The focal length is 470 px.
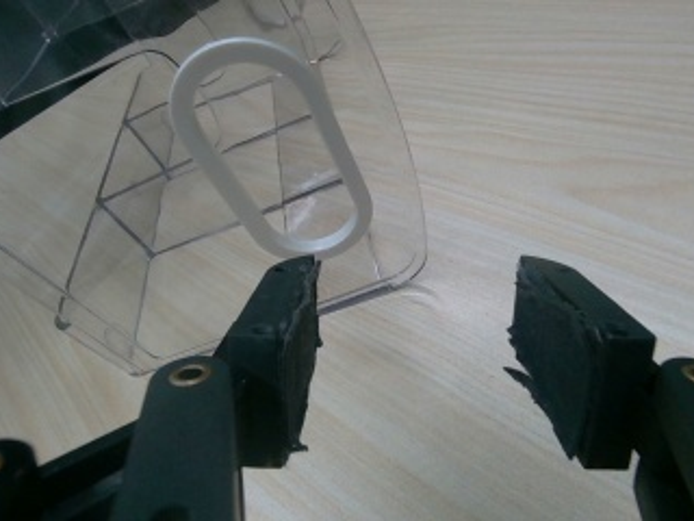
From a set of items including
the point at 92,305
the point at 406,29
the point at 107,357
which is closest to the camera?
the point at 107,357

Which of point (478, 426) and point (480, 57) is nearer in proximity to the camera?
point (478, 426)

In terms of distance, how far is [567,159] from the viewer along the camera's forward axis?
0.213m

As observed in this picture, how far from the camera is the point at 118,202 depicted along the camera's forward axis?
0.316 meters

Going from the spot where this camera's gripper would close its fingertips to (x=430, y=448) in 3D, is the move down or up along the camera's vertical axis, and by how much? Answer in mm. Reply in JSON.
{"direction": "down", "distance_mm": 54}

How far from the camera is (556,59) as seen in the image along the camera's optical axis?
267mm

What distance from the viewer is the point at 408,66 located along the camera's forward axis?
0.314m

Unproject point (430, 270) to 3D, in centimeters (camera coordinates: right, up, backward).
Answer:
(3.6, -0.4, -19.7)

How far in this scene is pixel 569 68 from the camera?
0.843 ft

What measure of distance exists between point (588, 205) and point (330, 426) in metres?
0.137

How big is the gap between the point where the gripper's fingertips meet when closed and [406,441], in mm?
69

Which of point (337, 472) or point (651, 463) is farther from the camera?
point (337, 472)

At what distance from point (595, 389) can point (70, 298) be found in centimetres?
27.1

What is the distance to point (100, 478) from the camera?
0.200 ft

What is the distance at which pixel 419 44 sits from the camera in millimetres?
330

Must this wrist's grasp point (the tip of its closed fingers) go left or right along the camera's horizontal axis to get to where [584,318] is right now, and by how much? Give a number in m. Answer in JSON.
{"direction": "right", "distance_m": 0.022}

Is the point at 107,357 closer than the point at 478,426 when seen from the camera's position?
No

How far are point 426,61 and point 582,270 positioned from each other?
197 millimetres

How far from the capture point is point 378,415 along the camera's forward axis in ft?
0.537

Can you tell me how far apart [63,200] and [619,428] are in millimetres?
371

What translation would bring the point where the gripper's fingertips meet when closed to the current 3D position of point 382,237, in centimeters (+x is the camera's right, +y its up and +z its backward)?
(0.1, 1.7, -10.7)

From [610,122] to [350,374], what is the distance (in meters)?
0.172

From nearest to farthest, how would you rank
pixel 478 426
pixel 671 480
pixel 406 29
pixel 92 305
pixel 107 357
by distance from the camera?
pixel 671 480 → pixel 478 426 → pixel 107 357 → pixel 92 305 → pixel 406 29

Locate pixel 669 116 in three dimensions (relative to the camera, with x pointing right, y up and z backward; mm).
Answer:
(150, 67, -209)

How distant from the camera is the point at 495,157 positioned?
22.9cm

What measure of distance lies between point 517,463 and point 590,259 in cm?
8.3

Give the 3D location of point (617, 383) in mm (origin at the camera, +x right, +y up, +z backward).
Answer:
(40, -18, -68)
